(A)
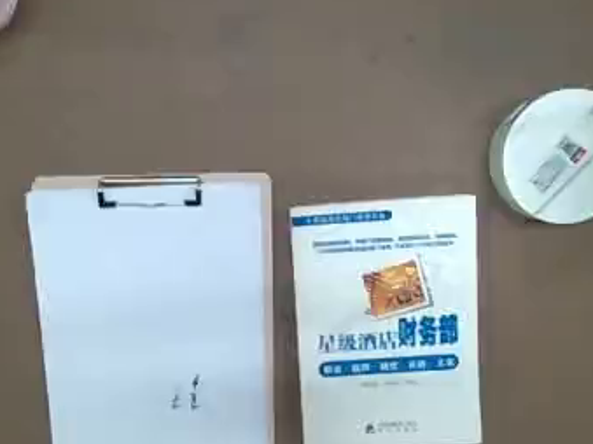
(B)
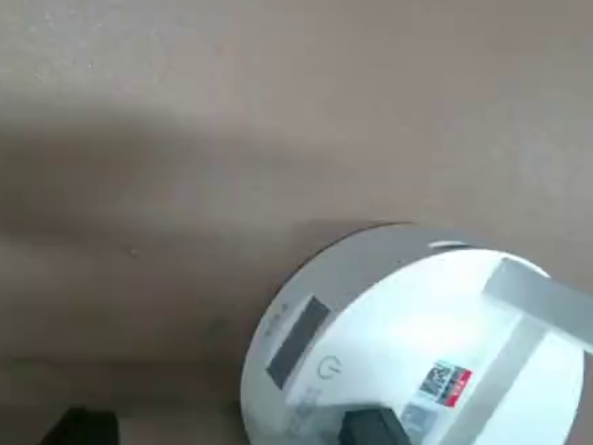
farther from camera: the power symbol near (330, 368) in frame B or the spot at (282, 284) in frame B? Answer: the spot at (282, 284) in frame B
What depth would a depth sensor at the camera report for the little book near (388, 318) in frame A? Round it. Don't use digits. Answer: twenty-five inches
